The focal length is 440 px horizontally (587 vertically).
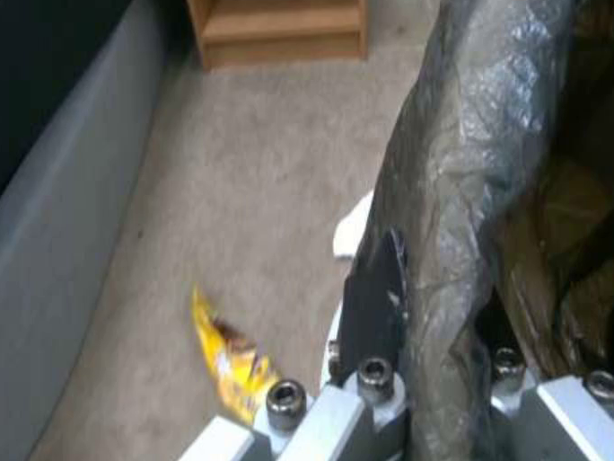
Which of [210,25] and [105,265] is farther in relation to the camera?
[210,25]

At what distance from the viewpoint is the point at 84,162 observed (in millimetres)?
671

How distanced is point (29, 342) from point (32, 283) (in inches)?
2.09

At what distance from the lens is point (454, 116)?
0.106 meters

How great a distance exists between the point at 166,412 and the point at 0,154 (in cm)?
29.3

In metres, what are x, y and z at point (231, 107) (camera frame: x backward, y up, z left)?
(-0.971, 0.192, 0.156)

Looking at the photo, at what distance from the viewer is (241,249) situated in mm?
733

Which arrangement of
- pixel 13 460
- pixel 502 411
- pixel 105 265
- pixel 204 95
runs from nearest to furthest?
pixel 502 411
pixel 13 460
pixel 105 265
pixel 204 95

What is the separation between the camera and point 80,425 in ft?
1.929

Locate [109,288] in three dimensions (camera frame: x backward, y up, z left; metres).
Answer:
(-0.718, -0.068, 0.303)

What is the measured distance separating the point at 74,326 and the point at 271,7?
69.8cm

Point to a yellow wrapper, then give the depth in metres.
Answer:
[232,369], 0.580 metres

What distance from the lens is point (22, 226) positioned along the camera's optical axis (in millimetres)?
544

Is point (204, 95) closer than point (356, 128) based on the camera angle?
No

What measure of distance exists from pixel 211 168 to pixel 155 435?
405 millimetres

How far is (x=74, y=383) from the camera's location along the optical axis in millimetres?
625

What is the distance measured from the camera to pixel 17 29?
558 millimetres

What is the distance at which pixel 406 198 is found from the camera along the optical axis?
0.119 m
